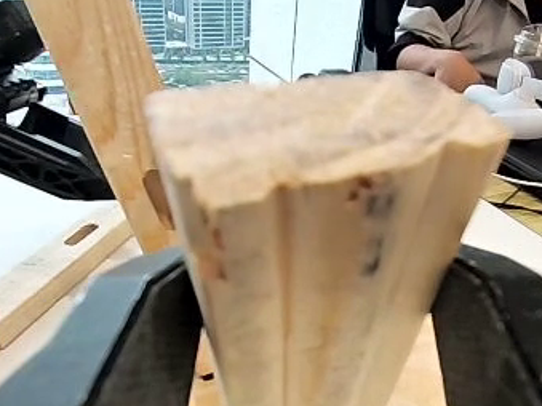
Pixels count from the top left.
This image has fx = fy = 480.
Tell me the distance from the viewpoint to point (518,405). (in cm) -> 5.7cm.
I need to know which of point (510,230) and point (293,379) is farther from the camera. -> Point (510,230).
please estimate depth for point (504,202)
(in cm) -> 52.8cm.
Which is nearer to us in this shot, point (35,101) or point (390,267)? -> Point (390,267).
